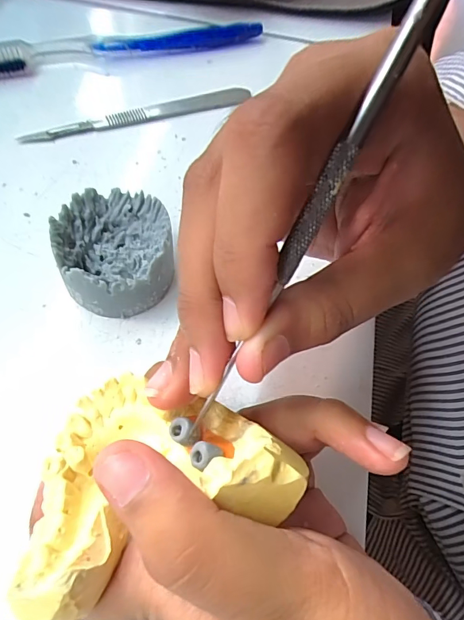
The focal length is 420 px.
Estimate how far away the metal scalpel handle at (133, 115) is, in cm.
24.8
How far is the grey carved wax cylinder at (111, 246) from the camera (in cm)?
18.6
